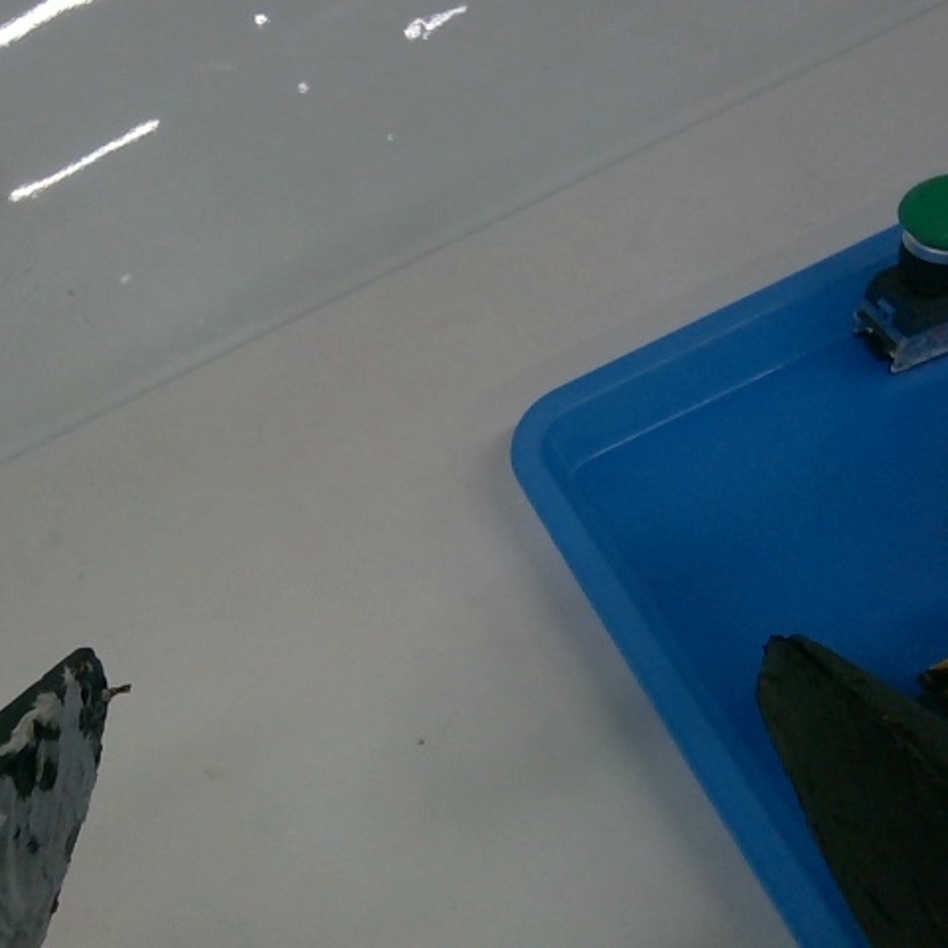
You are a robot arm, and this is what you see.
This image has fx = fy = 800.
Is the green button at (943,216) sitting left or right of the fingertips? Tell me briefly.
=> The green button at (943,216) lies to the gripper's right.
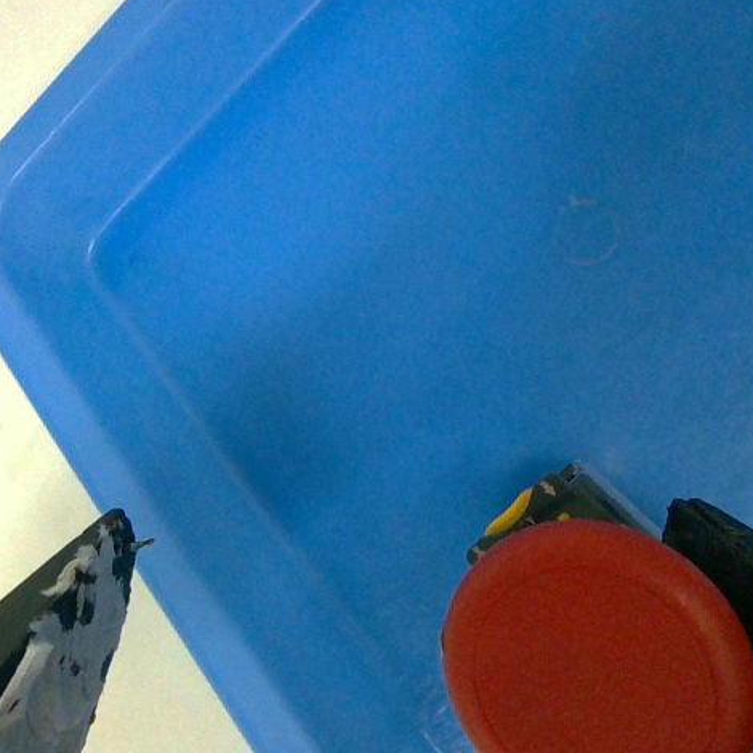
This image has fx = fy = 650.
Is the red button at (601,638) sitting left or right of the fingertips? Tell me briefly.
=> The red button at (601,638) lies to the gripper's right.
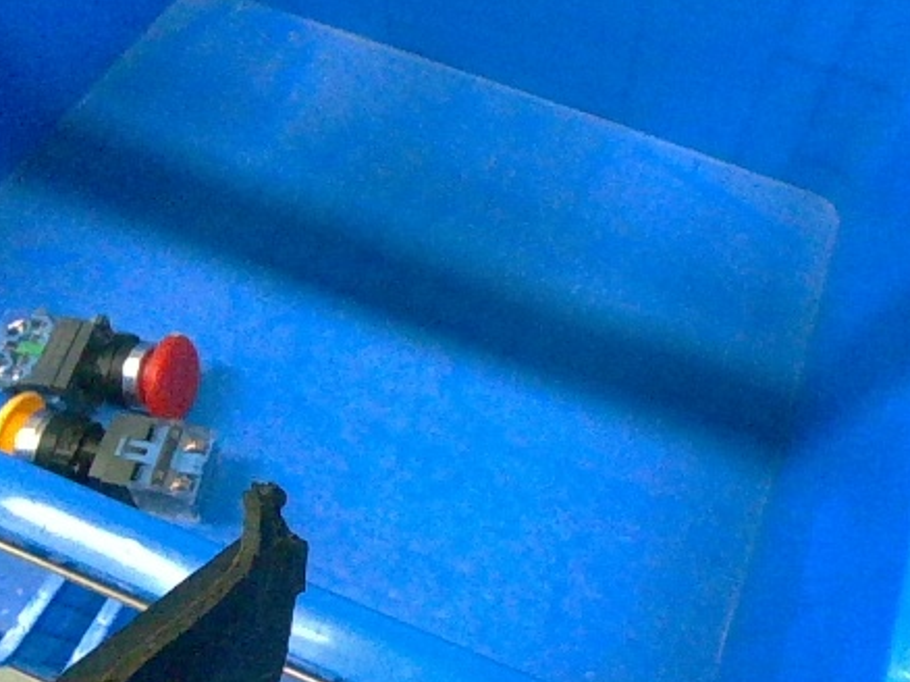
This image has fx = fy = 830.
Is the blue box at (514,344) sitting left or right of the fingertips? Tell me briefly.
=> The blue box at (514,344) lies to the gripper's left.
